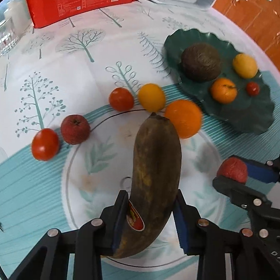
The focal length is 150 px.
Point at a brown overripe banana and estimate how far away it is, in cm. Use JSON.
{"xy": [155, 167], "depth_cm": 8.8}
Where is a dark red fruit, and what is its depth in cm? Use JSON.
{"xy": [75, 129], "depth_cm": 13.6}
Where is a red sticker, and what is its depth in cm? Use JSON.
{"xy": [135, 216], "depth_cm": 10.0}
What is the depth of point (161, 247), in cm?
15.1
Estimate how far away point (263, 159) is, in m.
0.205
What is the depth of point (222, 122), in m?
0.201
